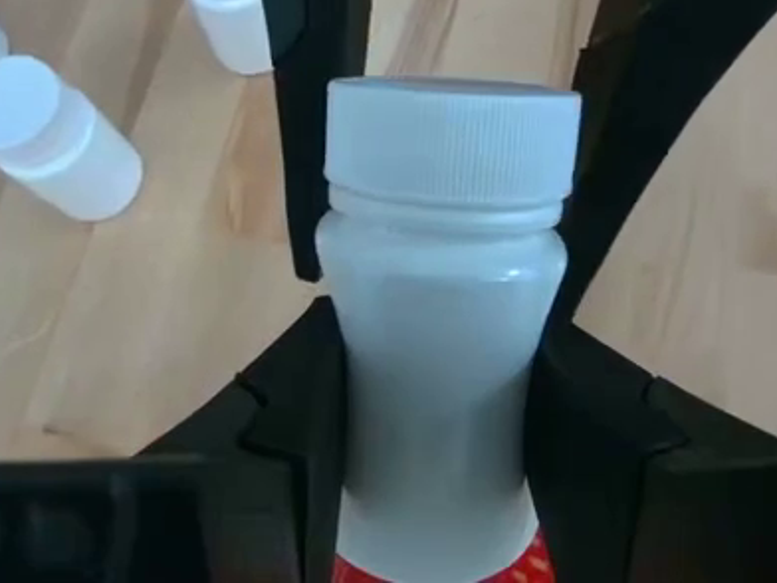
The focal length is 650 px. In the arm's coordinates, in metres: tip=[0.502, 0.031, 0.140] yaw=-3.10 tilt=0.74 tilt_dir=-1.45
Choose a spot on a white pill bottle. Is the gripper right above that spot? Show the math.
White pill bottle: at (446, 286)
Spot straight below the gripper: (438, 335)
Offset right in the picture ≈ 0.001 m
Offset up in the picture ≈ -0.001 m
Picture right, in the arm's axes = (cos(yaw), sin(yaw)) = (cos(-3.10), sin(-3.10)) = (-0.999, -0.042)
Picture up, in the arm's axes = (-sin(yaw), cos(yaw)) = (0.042, -0.999)
Move = offset right · picture right + offset up · picture up = 0.001 · (-0.999, -0.042) + (-0.001) · (0.042, -0.999) = (-0.001, 0.001) m
Goal = tip + move = (0.502, 0.031) + (-0.001, 0.001) = (0.501, 0.032) m
Distance to move = √((-0.001)² + 0.001²) = 0.001 m
Lined up (within 0.02 m)? 0.001 < 0.02, so yes
